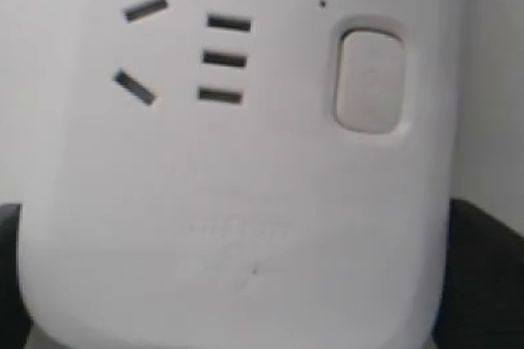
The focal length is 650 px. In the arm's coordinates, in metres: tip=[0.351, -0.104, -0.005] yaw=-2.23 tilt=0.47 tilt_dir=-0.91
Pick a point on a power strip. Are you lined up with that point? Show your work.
Power strip: at (236, 209)
Going straight down, the gripper lands at: (236, 275)
Gap right in the image: about -0.003 m
Gap up in the image: about 0.013 m
Image right, in the arm's axes = (cos(yaw), sin(yaw)) = (cos(-2.23), sin(-2.23)) = (-0.612, -0.790)
Image up, in the arm's axes = (-sin(yaw), cos(yaw)) = (0.790, -0.612)
Move = gap right * image right + gap up * image up = -0.003 * (-0.612, -0.790) + 0.013 * (0.790, -0.612) = (0.012, -0.006) m
Goal = tip + move = (0.351, -0.104) + (0.012, -0.006) = (0.363, -0.110) m
Distance to move = sqrt(0.012^2 + (-0.006)^2) = 0.013 m
Lined up (within 0.02 m)? 0.013 < 0.02, so yes
